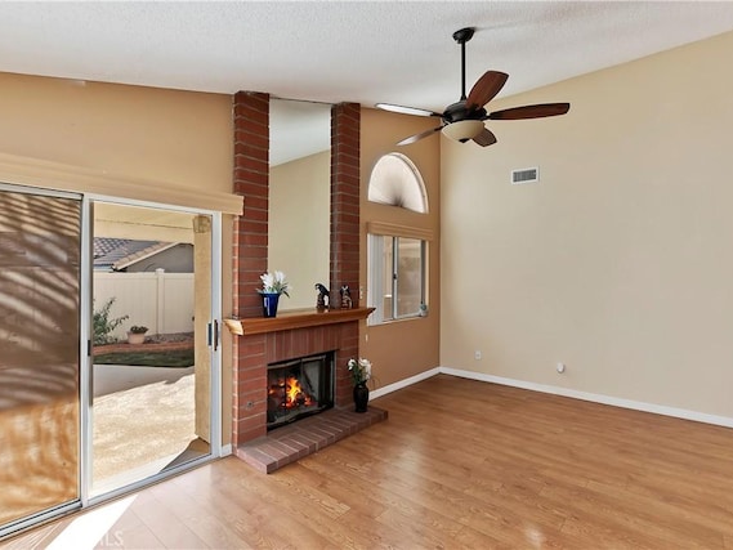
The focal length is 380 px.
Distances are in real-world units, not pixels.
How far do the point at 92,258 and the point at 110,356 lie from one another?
687 millimetres

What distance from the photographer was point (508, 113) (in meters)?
2.81

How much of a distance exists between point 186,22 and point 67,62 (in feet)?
2.42

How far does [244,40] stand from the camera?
2235 millimetres

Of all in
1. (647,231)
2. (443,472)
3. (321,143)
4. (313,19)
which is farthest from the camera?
(321,143)

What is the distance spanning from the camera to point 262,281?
324 centimetres

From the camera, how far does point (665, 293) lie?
13.1 feet

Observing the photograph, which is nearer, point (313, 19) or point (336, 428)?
point (313, 19)

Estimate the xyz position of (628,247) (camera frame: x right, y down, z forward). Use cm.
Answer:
(280, -29, 418)

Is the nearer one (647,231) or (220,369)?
(220,369)

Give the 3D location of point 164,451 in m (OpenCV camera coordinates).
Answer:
(-1.60, 1.39, 2.91)

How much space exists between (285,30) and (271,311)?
6.67 feet

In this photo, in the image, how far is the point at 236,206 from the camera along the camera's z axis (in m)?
3.01

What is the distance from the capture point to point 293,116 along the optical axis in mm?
3996

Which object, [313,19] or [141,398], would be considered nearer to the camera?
[313,19]

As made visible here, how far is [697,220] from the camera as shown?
3833 mm

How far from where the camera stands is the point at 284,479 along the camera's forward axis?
8.70 ft

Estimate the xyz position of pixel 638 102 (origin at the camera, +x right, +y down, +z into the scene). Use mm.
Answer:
(2840, -1811, 4089)

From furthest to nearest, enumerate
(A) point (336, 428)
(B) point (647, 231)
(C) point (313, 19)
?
(B) point (647, 231) > (A) point (336, 428) > (C) point (313, 19)

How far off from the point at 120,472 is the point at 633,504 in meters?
3.42

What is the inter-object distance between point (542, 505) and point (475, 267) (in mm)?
3243

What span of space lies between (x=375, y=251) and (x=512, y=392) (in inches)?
94.5

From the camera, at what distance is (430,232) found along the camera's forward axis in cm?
533
